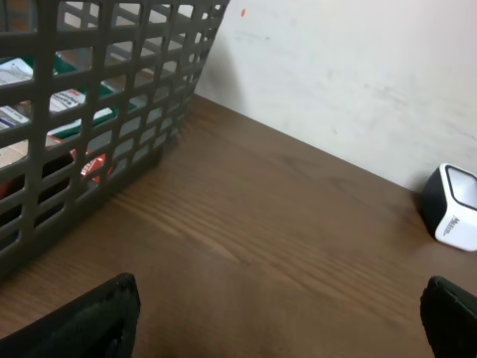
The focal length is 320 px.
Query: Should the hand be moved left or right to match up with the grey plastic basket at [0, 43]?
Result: Left, no doubt.
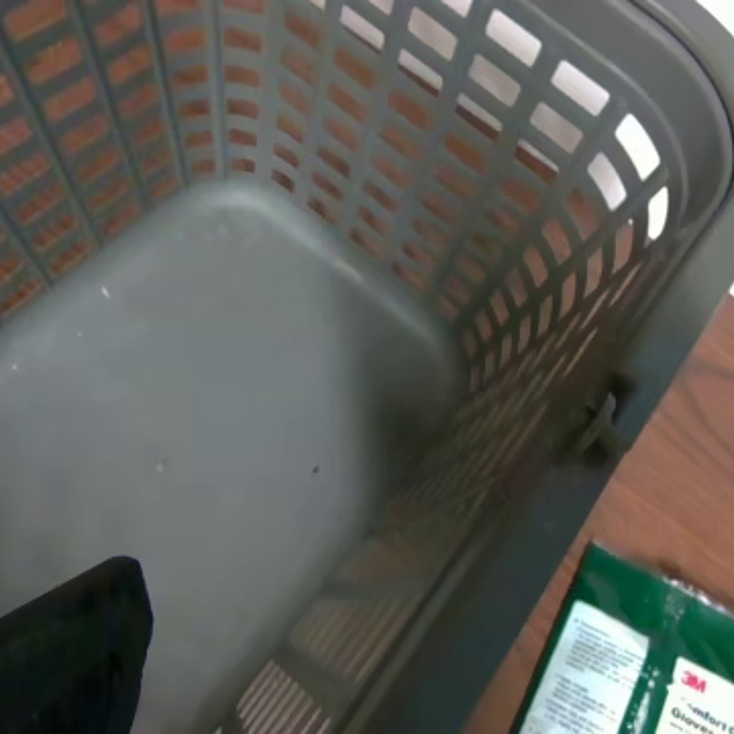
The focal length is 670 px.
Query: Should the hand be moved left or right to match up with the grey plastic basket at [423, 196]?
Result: Left, no doubt.
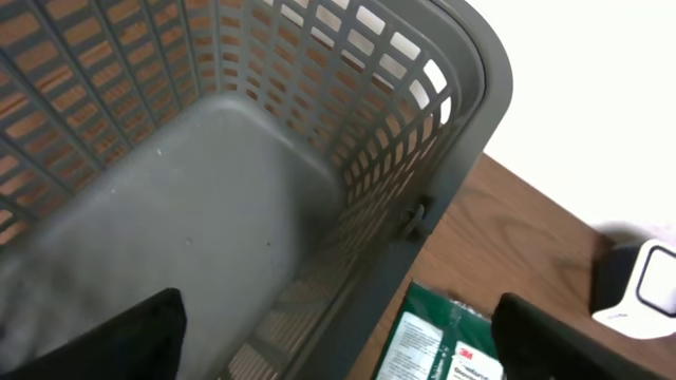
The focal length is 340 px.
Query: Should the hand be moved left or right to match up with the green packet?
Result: Right, no doubt.
